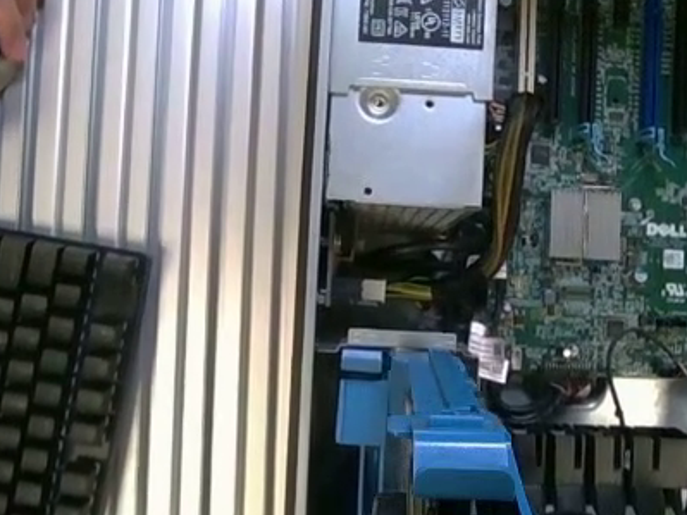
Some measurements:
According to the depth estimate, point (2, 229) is 42.1 cm from the camera.
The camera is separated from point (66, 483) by 39.8 cm.
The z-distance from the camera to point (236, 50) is 44.3 cm.
